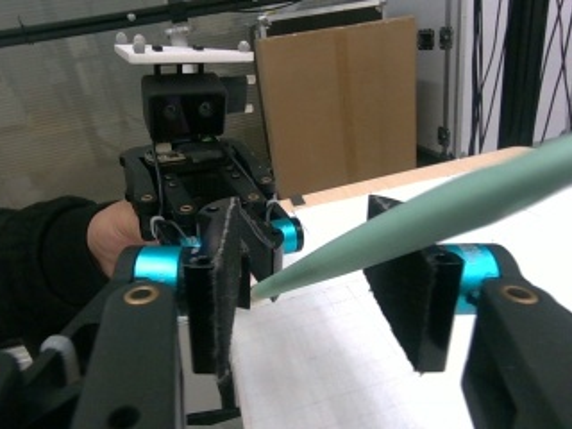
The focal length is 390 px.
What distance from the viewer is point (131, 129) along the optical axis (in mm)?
2260

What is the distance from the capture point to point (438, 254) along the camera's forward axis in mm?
81

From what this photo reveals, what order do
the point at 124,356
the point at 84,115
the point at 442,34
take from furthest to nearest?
the point at 84,115 → the point at 442,34 → the point at 124,356

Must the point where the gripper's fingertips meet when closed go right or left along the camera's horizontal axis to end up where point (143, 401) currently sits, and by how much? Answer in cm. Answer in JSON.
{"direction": "left", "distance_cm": 2.1}

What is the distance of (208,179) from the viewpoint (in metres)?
0.21

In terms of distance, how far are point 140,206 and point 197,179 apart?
0.04 metres

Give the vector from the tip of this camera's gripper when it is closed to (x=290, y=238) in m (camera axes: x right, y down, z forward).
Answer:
(-0.001, 0.003, 0.067)

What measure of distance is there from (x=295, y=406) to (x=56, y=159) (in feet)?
7.94

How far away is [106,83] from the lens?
6.994ft

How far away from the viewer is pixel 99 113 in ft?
7.17

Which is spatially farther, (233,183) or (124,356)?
(233,183)

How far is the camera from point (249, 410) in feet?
0.90

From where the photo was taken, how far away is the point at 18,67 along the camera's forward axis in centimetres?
199.5

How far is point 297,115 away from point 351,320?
157.7 cm

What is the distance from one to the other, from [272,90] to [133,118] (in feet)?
3.16

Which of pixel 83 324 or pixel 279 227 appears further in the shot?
pixel 279 227

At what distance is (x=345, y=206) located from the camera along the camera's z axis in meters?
0.57

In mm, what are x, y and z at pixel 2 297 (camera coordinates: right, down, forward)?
(-236, 69, 308)

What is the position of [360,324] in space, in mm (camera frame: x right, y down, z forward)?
(64, 95, 340)

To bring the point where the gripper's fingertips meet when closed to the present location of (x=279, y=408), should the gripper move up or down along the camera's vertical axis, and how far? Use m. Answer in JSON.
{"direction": "down", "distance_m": 0.129}

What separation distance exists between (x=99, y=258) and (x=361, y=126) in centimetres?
175.3

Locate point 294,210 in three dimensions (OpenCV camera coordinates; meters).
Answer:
(0.011, -0.007, 0.608)

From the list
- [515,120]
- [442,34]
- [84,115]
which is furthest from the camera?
[84,115]

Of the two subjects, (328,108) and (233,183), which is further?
(328,108)

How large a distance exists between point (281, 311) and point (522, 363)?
0.32 m

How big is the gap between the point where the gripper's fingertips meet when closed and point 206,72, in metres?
0.13

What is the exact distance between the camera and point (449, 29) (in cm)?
191.5
